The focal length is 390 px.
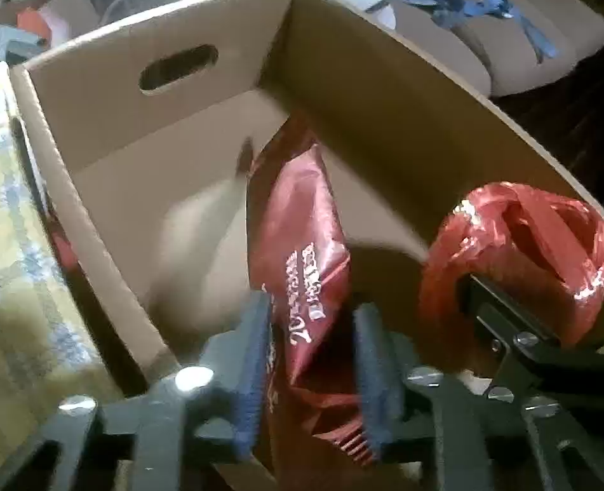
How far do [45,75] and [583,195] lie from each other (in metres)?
0.341

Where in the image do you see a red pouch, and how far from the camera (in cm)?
(305, 239), 13.1 cm

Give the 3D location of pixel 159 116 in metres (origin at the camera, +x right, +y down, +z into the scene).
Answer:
(-0.117, -0.103, 0.293)

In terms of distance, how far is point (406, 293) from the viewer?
0.265 meters

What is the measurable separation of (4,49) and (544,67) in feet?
3.753

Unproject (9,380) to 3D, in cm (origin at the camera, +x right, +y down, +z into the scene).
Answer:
(-12.5, 6.2, 12.7)

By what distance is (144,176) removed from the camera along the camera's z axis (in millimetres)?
280

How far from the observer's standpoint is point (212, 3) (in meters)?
0.237

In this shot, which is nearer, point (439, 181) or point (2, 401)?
point (2, 401)

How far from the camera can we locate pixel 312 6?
0.271 metres

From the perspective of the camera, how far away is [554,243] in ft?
0.482

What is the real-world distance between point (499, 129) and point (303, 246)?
168 millimetres

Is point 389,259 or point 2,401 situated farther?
point 389,259

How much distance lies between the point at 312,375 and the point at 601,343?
24.2 cm

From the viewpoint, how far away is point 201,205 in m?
0.275

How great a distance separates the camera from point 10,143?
180mm

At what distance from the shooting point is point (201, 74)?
290mm
